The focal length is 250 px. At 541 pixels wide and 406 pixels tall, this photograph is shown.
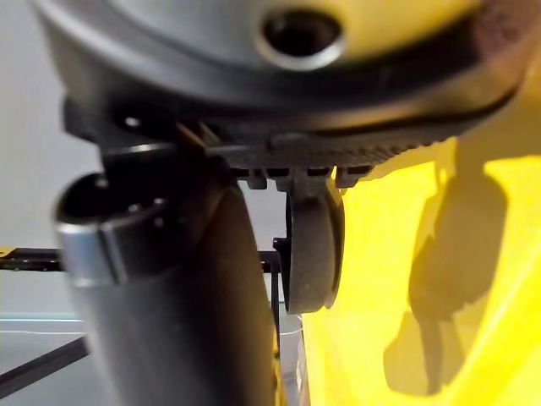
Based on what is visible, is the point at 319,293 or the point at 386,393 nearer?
the point at 386,393

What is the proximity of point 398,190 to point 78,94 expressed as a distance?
0.360ft

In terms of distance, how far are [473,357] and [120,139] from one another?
4.60 inches

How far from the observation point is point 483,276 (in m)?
0.073

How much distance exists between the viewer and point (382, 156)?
2.58 inches

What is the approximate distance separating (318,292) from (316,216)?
5.9 centimetres

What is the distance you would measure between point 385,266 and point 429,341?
0.034 m

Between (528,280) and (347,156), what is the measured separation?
0.188 feet

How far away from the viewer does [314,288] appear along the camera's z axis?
6.74 inches

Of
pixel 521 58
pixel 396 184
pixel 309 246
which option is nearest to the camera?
pixel 521 58

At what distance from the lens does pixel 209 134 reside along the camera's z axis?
54 mm

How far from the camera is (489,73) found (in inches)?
2.04

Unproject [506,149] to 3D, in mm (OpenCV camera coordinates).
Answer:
(60, -15, 66)

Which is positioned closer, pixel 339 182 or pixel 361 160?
pixel 361 160

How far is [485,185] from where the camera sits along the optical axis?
0.230 feet

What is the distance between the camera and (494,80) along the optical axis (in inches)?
2.12

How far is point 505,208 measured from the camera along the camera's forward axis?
67 mm

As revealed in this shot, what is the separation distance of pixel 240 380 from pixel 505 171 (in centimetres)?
8.6

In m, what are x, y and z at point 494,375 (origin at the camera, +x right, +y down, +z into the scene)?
(0.067, 0.052, 0.077)

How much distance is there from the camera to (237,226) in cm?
6.1

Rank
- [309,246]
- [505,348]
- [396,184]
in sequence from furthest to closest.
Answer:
[309,246], [396,184], [505,348]

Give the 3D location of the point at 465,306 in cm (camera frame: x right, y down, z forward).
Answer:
(5.8, 3.0, 7.8)

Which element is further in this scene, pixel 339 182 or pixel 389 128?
pixel 339 182
